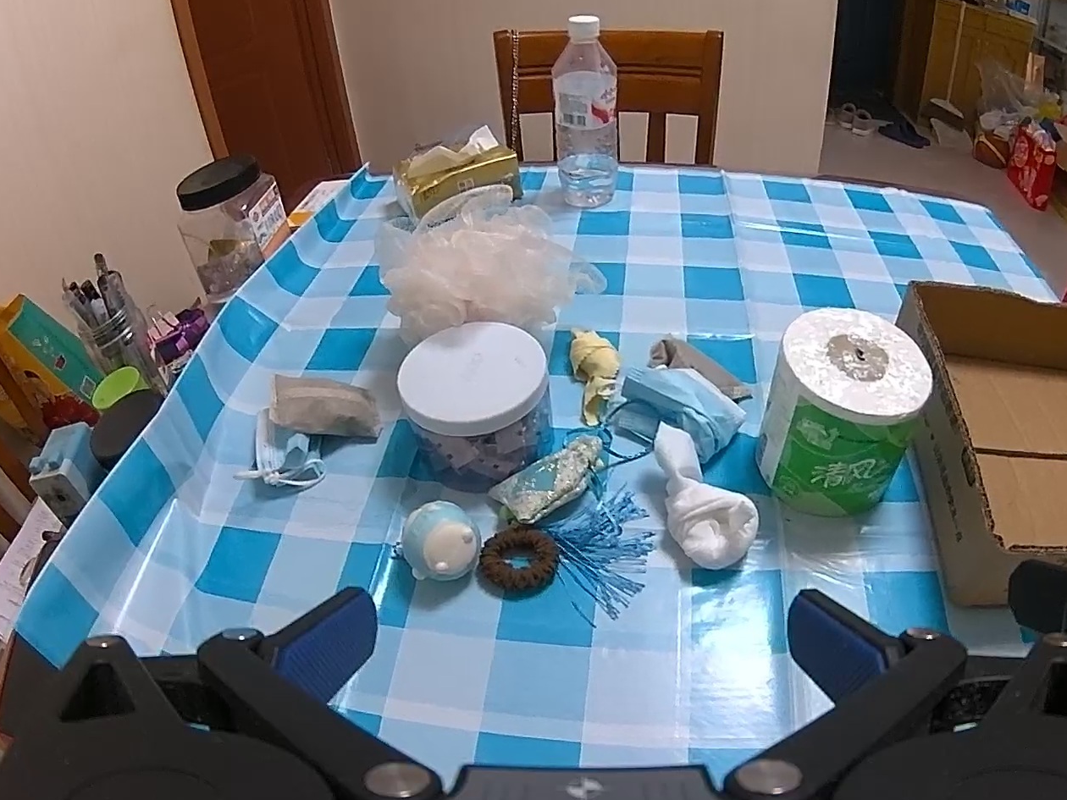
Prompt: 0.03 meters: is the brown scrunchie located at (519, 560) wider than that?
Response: yes

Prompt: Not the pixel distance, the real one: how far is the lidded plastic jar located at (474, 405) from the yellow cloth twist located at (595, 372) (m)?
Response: 0.123 meters

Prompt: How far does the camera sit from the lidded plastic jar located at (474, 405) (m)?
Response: 0.373 meters

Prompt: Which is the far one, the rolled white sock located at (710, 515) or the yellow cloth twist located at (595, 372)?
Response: the yellow cloth twist

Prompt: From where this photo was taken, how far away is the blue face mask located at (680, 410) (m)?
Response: 0.417 meters

